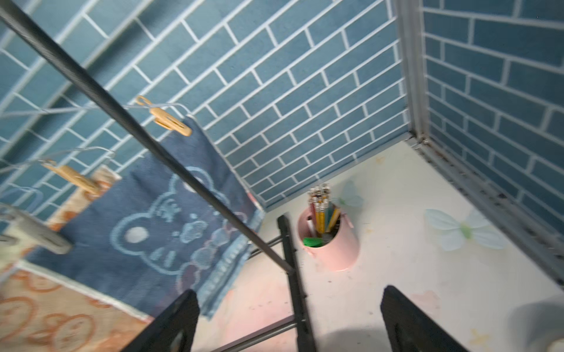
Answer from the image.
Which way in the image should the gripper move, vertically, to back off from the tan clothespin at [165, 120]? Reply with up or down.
down

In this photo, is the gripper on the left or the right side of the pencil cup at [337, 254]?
left

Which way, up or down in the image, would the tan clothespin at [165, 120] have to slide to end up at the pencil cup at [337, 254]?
down

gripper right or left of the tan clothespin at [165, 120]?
right

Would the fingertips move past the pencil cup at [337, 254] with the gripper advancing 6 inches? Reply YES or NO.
NO

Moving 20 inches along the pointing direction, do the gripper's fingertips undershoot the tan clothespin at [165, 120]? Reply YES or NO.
NO

